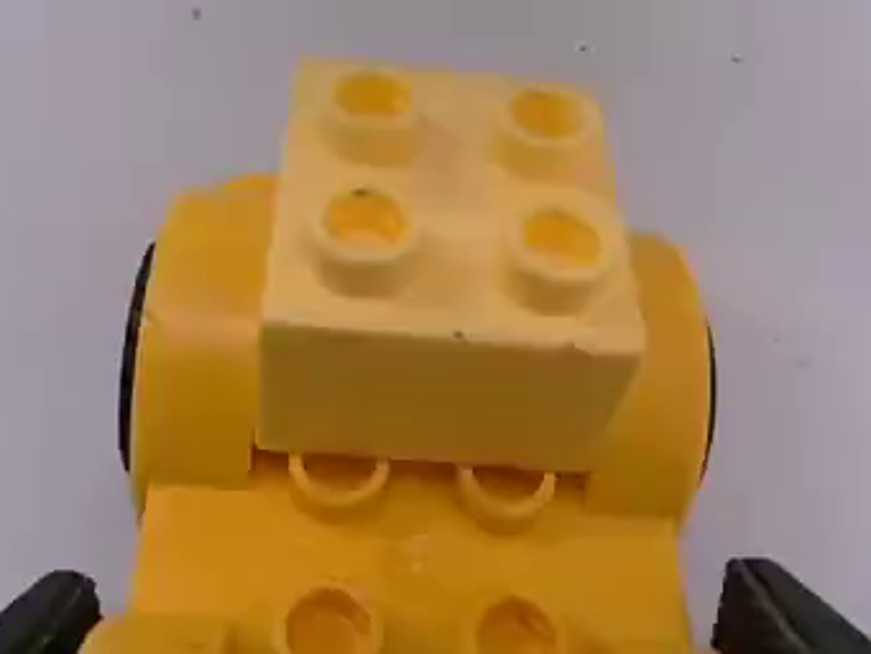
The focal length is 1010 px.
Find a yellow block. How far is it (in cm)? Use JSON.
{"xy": [448, 320], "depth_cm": 8.4}
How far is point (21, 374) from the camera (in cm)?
12.4
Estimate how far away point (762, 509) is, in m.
0.13
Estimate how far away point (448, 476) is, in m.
0.10
